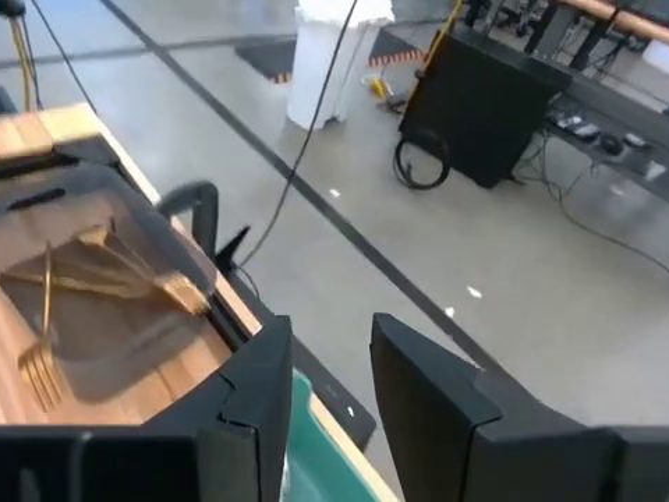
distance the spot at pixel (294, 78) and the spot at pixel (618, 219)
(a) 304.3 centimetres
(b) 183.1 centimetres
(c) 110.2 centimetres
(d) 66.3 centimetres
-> (b) 183.1 centimetres
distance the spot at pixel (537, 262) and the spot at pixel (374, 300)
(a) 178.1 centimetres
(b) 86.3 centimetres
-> (b) 86.3 centimetres
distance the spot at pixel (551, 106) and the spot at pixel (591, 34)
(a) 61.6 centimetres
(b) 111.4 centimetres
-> (a) 61.6 centimetres
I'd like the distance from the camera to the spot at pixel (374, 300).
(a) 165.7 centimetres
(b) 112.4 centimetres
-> (a) 165.7 centimetres
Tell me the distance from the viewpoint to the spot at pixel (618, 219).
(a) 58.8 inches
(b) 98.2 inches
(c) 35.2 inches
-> (b) 98.2 inches
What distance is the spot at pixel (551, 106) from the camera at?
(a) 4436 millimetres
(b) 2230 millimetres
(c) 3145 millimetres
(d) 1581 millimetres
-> (b) 2230 millimetres
